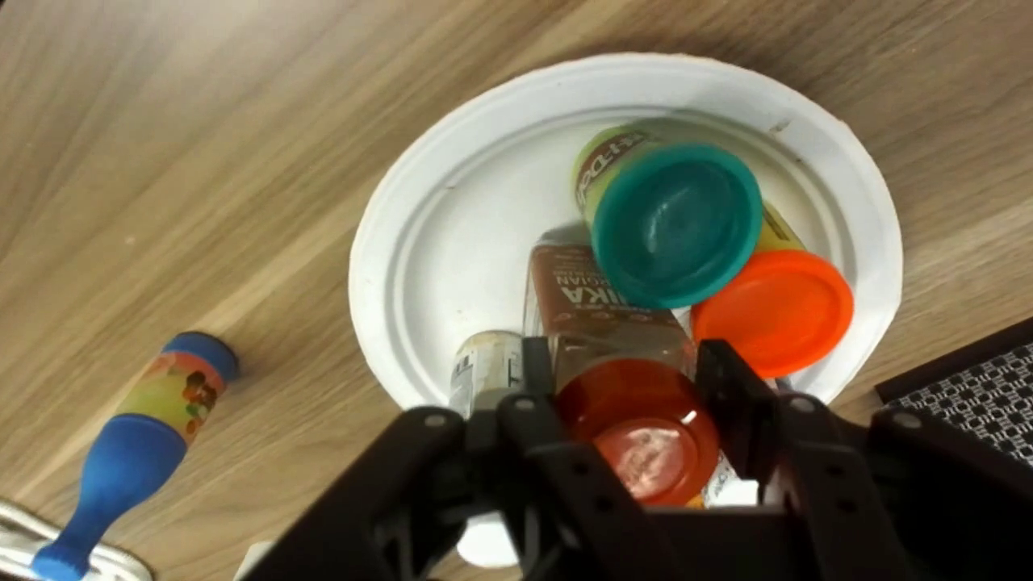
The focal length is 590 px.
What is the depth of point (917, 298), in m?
0.256
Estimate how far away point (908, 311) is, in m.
0.261
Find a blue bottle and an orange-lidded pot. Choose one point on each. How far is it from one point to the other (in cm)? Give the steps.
Blue bottle: pixel (148, 432), depth ~ 23.9 cm
Orange-lidded pot: pixel (629, 408), depth ~ 14.3 cm
Difference across the image ~ 17.9 cm
Depth difference = 23.9 - 14.3 = 9.6 cm
Total distance = sqrt(difference across the image**2 + depth difference**2) = sqrt(17.9**2 + 9.6**2) = 20.3 cm
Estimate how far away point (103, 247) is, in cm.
25.6
